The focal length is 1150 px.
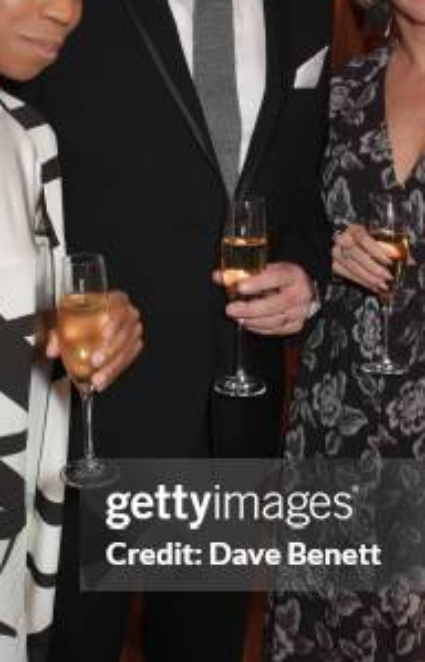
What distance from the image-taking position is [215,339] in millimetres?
1874

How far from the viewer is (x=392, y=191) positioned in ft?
6.82

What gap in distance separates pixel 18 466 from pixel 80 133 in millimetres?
520

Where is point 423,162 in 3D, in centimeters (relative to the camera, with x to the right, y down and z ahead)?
(38, -30, 205)

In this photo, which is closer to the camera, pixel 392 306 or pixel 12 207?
pixel 12 207

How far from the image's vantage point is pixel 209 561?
2045 mm

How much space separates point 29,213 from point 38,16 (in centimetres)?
29

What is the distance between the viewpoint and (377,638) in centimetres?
220

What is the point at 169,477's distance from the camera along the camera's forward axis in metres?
1.92

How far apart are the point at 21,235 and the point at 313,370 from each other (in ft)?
2.74

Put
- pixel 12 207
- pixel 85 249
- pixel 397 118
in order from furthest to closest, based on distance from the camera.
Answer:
pixel 397 118 → pixel 85 249 → pixel 12 207

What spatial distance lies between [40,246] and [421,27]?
3.11 ft

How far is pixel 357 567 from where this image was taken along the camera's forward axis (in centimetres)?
220

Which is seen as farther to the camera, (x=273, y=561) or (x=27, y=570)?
(x=273, y=561)

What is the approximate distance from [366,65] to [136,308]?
2.59 ft

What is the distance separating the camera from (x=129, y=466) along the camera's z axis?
187 centimetres

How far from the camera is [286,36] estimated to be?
1922 millimetres

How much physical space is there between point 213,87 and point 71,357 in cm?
53

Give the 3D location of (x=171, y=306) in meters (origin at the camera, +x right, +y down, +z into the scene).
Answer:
(-0.07, -0.04, 1.83)

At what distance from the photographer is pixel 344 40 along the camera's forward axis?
630 cm

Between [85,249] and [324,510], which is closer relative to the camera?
[85,249]

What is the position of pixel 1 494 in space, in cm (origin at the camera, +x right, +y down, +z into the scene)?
(-29, 22, 157)

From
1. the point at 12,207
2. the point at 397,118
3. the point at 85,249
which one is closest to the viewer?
the point at 12,207
